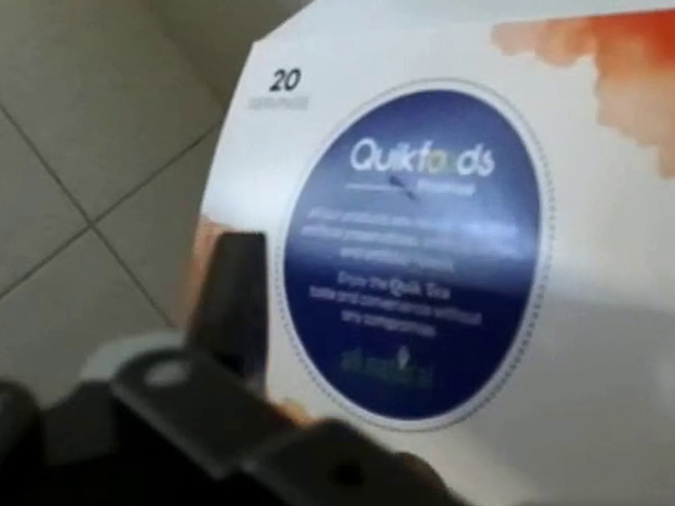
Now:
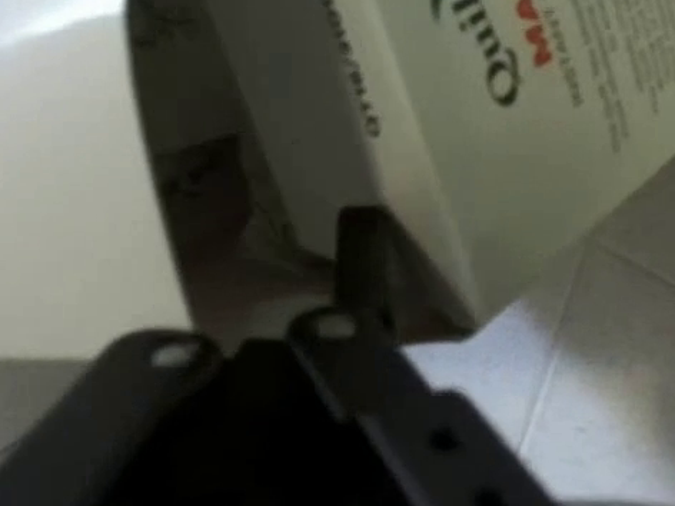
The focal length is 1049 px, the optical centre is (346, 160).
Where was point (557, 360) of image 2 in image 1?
out of view
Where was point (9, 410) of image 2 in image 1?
hidden
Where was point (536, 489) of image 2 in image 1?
on the gripper
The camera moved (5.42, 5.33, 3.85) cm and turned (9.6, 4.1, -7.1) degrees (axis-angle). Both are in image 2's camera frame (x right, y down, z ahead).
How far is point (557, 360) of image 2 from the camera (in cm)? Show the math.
Match in image 1: out of view, so can't triangulate
Estimated depth ≈ 31.6 cm
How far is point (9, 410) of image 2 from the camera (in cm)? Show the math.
Match in image 1: hidden, so can't triangulate
Estimated depth ≈ 45.0 cm
